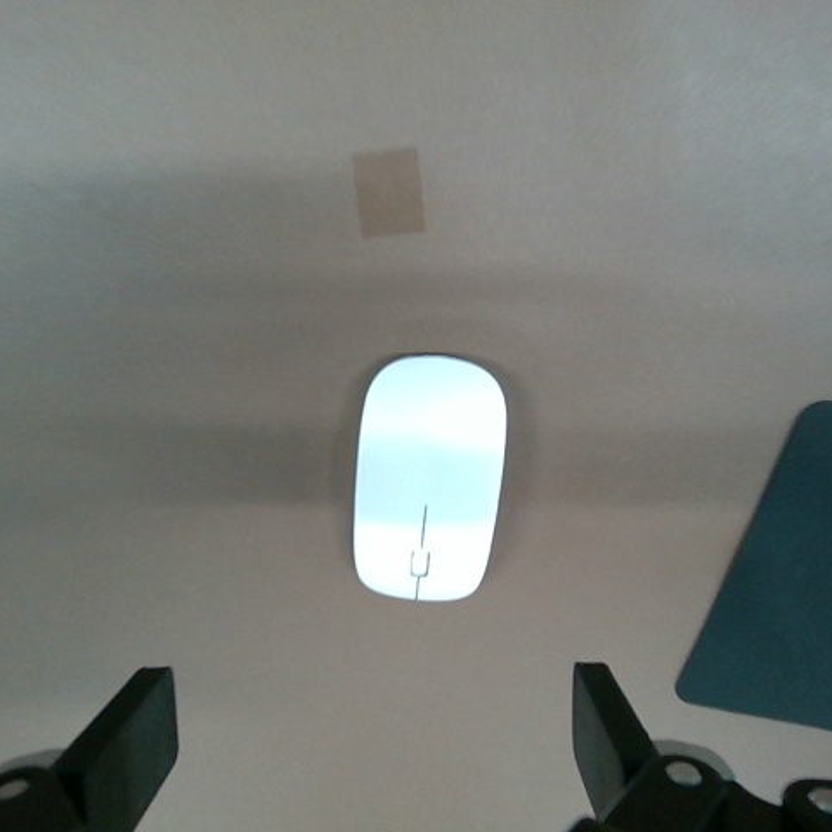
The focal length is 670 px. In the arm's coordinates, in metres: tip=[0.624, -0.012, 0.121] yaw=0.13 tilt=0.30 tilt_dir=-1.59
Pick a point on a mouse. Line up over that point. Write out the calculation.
Mouse: pixel (430, 503)
Spot straight below the gripper: (406, 466)
Gap right in the picture ≈ 0.009 m
Gap up in the picture ≈ -0.016 m
Picture right, in the arm's axes = (cos(yaw), sin(yaw)) = (cos(0.13), sin(0.13)) = (0.992, 0.130)
Picture up, in the arm's axes = (-sin(yaw), cos(yaw)) = (-0.130, 0.992)
Move = gap right × picture right + gap up × picture up = 0.009 × (0.992, 0.130) + (-0.016) × (-0.130, 0.992) = (0.011, -0.015) m
New position = tip + move = (0.624, -0.012) + (0.011, -0.015) = (0.635, -0.027) m
Distance to move = √(0.011² + (-0.015)²) = 0.019 m
Lined up to begin with (within 0.02 m)? 0.019 < 0.02, so yes
